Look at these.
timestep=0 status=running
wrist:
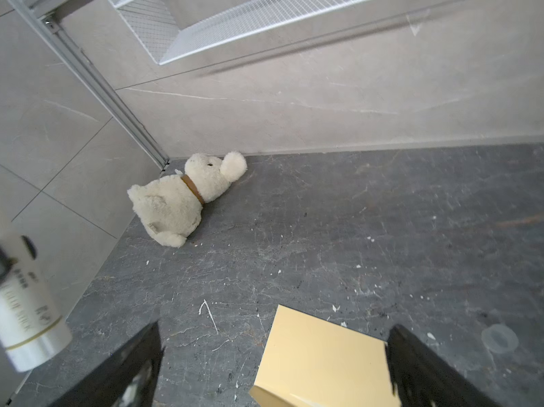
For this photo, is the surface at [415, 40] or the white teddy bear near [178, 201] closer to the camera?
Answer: The surface at [415, 40]
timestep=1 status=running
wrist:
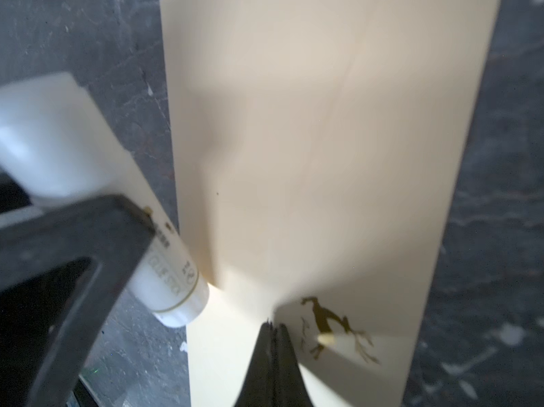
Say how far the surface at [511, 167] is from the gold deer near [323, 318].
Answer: ~6.8 cm
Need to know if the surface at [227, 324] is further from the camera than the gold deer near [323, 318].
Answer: Yes
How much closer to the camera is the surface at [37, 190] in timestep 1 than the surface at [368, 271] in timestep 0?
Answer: 31.4 cm
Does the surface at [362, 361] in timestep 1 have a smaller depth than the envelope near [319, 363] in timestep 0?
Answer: Yes
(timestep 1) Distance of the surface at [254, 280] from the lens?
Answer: ~9.9 cm
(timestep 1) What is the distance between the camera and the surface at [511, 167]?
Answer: ~5.0 cm
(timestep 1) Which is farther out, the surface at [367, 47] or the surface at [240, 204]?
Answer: The surface at [240, 204]
